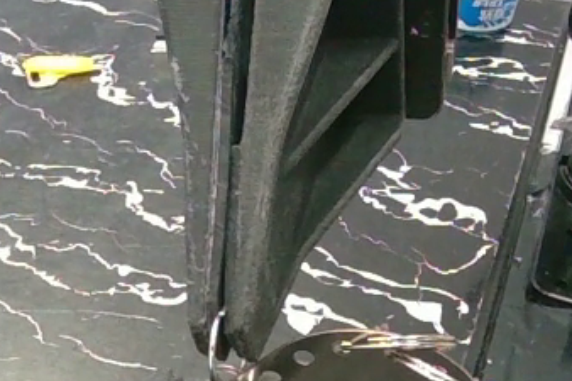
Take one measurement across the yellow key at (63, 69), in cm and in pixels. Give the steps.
Physical size ≈ 4.9 cm
Endpoints: (26, 73), (97, 66)
Apparent size = √((97 - 26)² + (73 - 66)²) = 71 px
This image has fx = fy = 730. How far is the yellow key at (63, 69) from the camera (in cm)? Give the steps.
Distance = focal length · physical size / apparent size = 730 · 4.9 / 71 = 50.4 cm
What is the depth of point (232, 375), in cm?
15.2
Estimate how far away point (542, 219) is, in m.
0.410
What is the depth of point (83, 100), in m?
0.487
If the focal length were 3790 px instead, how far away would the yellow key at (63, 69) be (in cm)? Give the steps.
Distance = focal length · physical size / apparent size = 3790 · 4.9 / 71 = 261.6 cm
